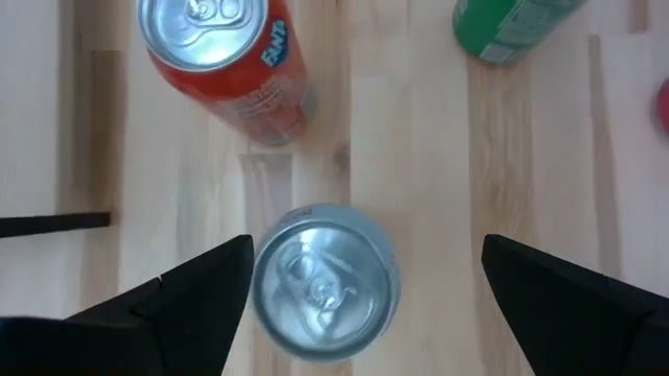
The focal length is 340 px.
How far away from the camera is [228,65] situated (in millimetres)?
132

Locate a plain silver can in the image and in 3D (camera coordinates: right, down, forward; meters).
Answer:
(325, 279), at (-0.004, 0.030, 0.118)

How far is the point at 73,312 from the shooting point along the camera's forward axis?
0.803 feet

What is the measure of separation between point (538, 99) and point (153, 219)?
30.1 centimetres

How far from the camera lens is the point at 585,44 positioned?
9.96 inches

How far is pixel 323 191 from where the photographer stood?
0.816 feet

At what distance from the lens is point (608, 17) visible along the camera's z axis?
0.833ft

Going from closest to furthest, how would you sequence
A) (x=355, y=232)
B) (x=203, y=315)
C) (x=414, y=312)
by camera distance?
(x=203, y=315) → (x=355, y=232) → (x=414, y=312)

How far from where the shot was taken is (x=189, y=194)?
25.0 cm

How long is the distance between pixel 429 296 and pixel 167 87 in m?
0.249

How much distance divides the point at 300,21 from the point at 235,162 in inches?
4.69

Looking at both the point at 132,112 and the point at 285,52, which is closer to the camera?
the point at 285,52

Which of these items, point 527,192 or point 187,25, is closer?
point 187,25

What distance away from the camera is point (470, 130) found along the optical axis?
9.85 inches

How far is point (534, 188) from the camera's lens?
0.246 metres

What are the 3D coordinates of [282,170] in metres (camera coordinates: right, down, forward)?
(-0.041, -0.016, 0.251)

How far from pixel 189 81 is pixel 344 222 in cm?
8.6

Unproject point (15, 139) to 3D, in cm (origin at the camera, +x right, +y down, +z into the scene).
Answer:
(-20.0, -3.3, 20.8)
